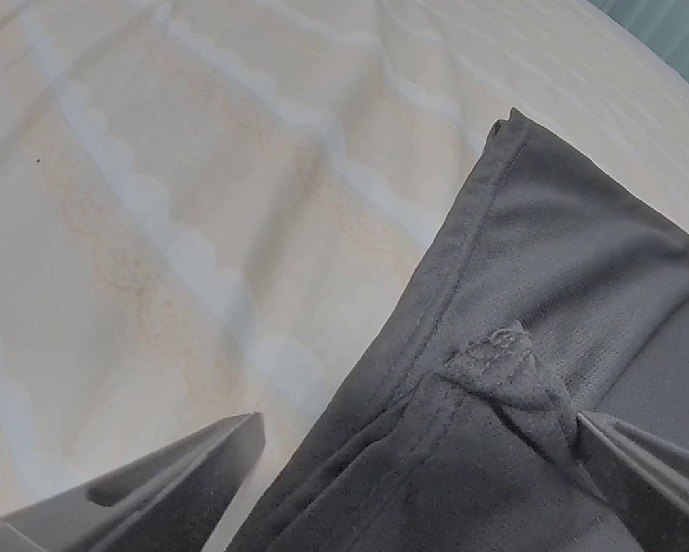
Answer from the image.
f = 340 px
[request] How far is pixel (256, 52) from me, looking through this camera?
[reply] 6.8 inches
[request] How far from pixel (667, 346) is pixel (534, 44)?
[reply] 13.2 inches
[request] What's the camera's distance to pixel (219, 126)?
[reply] 5.6 inches
